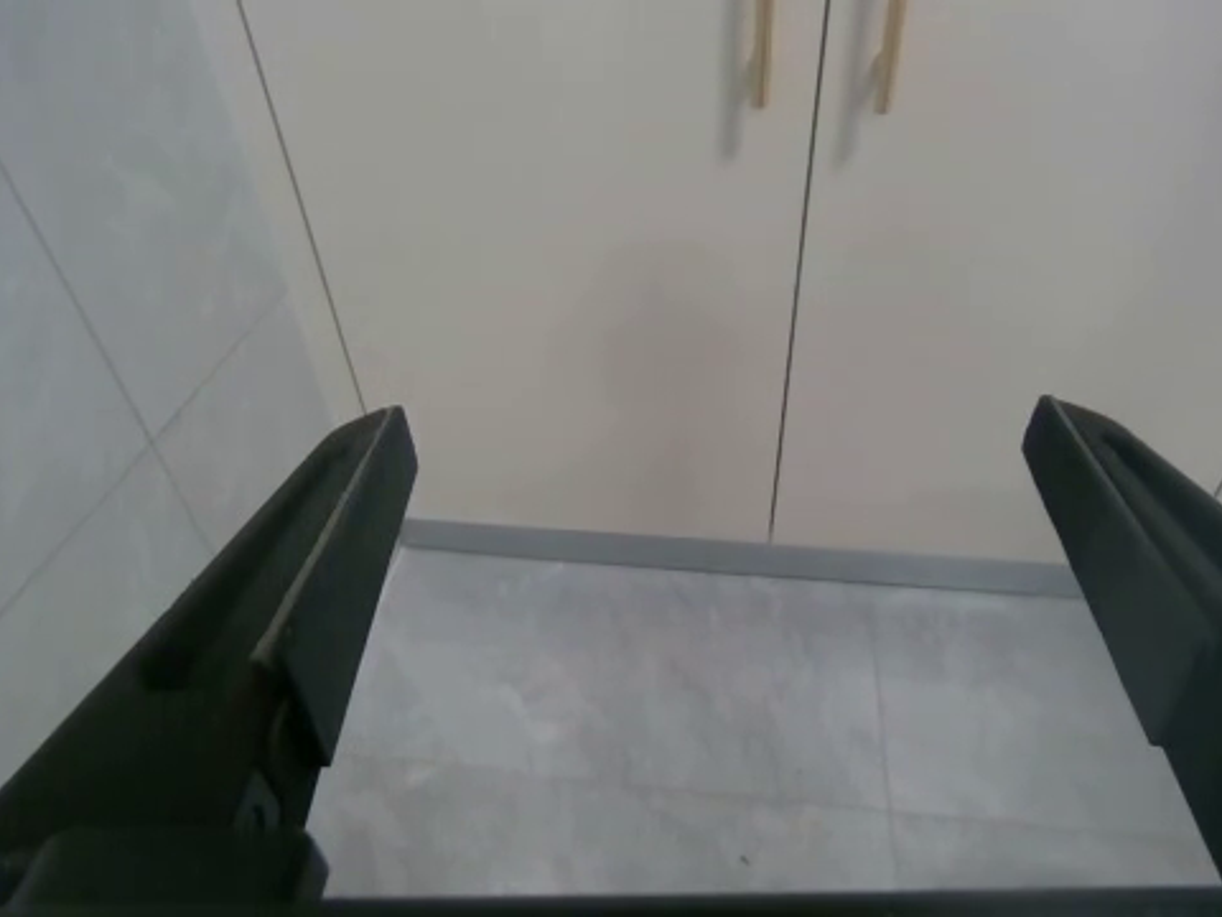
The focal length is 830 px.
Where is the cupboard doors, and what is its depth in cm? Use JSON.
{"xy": [612, 230], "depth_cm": 67.8}
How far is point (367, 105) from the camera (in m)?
0.621
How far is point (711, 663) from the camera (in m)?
0.935
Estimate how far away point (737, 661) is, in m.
0.938
